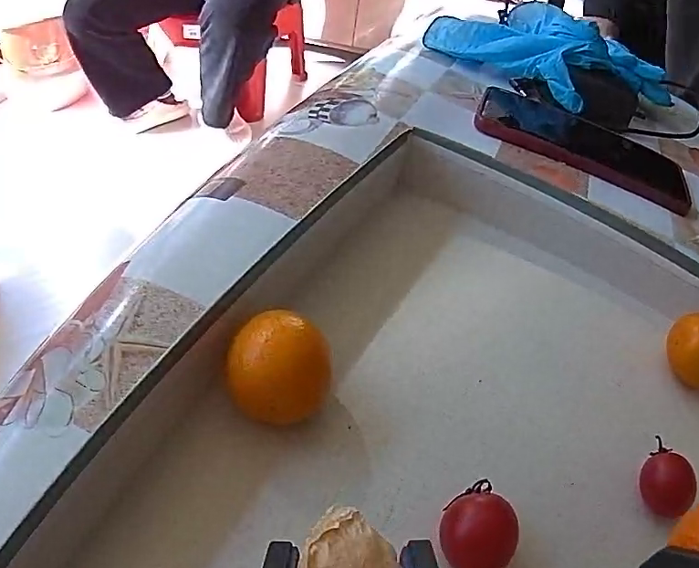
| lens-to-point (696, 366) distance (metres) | 0.205 |
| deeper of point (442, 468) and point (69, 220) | point (69, 220) |
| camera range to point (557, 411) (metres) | 0.197 |
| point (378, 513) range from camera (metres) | 0.157 |
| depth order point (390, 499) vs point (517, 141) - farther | point (517, 141) |
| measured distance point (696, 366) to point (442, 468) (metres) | 0.126 |
